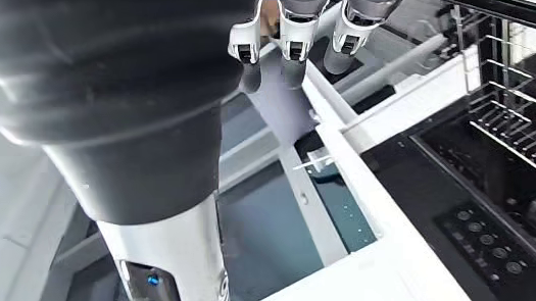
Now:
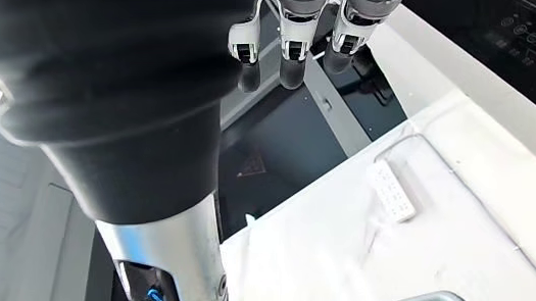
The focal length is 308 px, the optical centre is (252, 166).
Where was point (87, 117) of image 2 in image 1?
on the gripper
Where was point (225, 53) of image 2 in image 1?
on the gripper
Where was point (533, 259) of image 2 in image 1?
out of view
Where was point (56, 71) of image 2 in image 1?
on the gripper
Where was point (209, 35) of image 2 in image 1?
on the gripper
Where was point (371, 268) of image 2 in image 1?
out of view
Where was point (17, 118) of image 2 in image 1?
on the gripper
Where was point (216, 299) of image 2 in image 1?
on the gripper
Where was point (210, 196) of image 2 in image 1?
on the gripper
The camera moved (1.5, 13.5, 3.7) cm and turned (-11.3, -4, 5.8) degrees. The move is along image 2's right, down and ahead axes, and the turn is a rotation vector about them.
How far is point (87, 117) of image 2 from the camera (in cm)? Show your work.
Same point in image 1: it moves with the camera, so can't triangulate
Depth by eye ≈ 5.3 cm
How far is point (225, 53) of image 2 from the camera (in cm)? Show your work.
Same point in image 1: it moves with the camera, so can't triangulate
Depth by eye ≈ 6.2 cm
